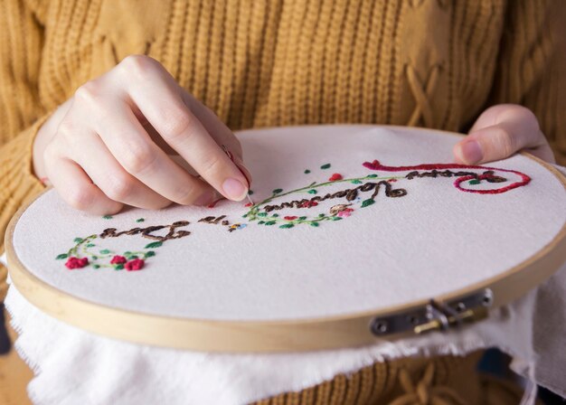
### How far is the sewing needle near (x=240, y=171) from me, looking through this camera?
It's about 18.3 inches away.

